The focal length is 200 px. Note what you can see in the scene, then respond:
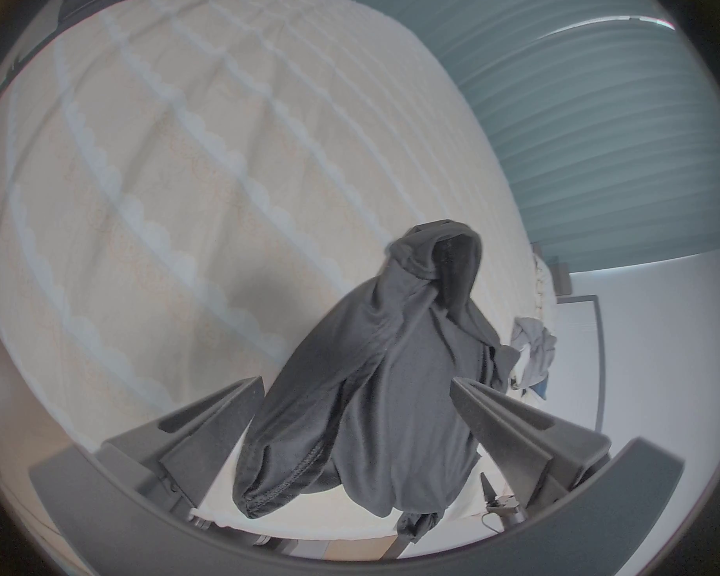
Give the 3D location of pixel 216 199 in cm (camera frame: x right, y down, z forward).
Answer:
(-9.9, -6.0, 11.4)

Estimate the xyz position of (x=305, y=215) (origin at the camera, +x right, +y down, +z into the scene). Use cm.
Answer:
(-4.4, -5.9, 15.7)

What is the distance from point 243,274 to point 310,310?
56mm

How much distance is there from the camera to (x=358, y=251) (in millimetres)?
188

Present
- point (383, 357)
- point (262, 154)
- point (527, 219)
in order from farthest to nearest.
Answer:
point (527, 219)
point (383, 357)
point (262, 154)

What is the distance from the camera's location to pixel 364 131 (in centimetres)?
20.8

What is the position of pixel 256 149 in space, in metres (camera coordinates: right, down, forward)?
(-0.082, -0.110, 0.131)

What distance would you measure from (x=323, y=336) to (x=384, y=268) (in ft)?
0.304

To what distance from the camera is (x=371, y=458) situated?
16.9cm

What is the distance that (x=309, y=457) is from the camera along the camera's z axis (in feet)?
0.442

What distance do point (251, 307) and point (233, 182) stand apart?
0.299 feet

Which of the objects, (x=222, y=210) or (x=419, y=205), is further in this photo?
(x=419, y=205)

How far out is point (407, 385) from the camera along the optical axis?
20.6 centimetres

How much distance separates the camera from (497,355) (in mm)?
362

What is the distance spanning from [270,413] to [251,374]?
0.101 ft

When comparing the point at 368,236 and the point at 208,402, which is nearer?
the point at 208,402

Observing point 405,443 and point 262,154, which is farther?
point 405,443

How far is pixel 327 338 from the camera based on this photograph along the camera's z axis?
15.5 centimetres

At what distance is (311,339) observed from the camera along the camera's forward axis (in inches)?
5.74

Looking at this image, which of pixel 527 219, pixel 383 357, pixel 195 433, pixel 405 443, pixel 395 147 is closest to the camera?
pixel 195 433

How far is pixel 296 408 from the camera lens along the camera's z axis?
0.436 feet

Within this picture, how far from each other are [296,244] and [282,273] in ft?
0.083
